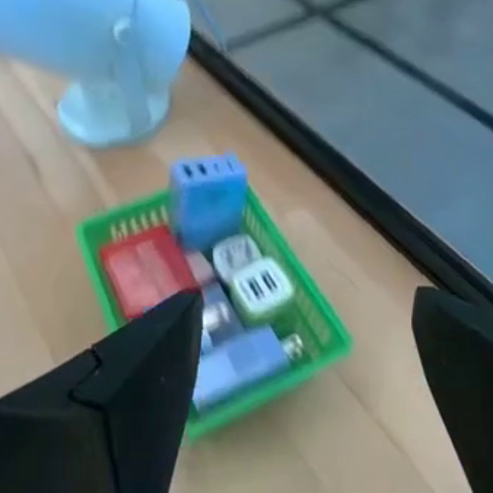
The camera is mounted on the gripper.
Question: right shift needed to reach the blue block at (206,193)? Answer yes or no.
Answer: no

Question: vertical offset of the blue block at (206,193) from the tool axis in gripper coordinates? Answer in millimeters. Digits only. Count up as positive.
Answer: -26

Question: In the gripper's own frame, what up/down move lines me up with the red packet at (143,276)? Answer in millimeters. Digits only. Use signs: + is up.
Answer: -67

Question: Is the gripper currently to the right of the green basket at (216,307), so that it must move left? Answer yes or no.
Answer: yes

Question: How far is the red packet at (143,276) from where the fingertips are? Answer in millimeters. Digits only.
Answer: 186

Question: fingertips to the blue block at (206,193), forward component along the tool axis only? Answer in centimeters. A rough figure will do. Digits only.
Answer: 18

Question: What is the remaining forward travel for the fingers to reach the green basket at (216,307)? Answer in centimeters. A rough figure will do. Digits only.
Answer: 14

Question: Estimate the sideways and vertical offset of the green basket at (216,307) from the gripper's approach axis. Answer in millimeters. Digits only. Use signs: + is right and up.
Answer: (-40, -78)

